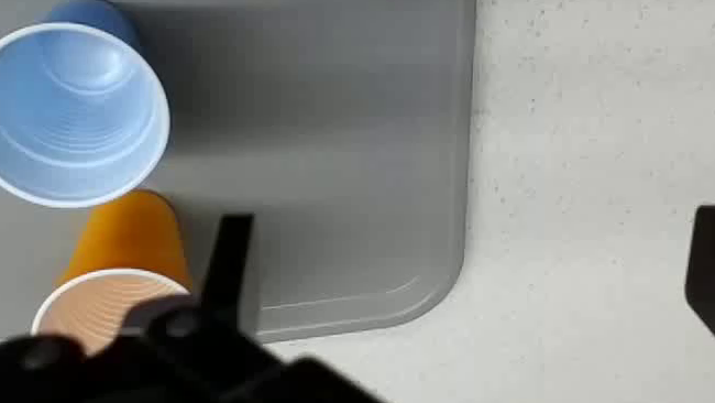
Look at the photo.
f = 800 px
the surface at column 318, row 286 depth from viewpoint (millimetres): 585
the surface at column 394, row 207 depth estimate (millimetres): 564
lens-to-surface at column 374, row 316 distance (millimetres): 596
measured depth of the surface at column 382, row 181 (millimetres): 551
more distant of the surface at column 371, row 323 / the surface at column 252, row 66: surface at column 371, row 323
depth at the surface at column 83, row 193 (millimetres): 391
